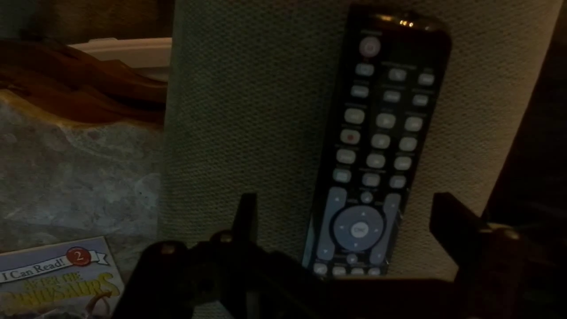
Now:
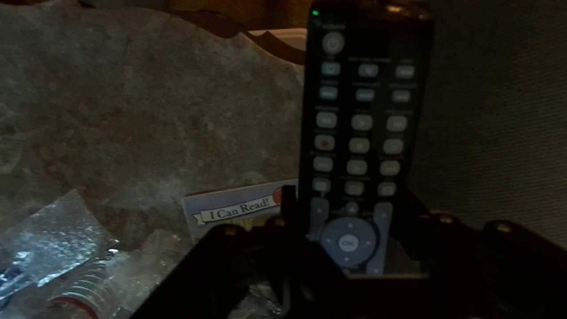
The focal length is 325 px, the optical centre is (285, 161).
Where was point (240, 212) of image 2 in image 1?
[35, 273]
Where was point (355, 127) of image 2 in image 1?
moved
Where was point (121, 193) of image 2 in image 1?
out of view
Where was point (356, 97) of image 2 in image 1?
moved
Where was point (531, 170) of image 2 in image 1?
hidden
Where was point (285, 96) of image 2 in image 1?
[59, 157]
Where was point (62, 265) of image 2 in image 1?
out of view
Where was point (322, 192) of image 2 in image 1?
moved
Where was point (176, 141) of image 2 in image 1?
out of view
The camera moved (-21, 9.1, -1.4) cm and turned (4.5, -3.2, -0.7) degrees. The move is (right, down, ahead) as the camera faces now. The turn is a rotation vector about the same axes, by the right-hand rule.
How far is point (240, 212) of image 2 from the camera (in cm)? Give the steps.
Same point in image 1: (35, 273)
Lens distortion: small
Corrected for the turn = (35, 273) rotated by (-4.5, 3.2, 0.7) degrees = (54, 294)
Disparity in x = 54 - 240 = -186 px
Pixels from centre = 54 - 285 = -231 px
Depth = (focal length · move right - pixels from centre · move ahead) / disparity = (325 · (-21) - (-231) · (-1.4)) / (-186) = (-6825 - 323.4) / (-186) = -7148.4 / (-186) = 38.4 cm
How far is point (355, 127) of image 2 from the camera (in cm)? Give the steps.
Same point in image 1: it moved, so can't triangulate
Depth ≈ 13.3 cm
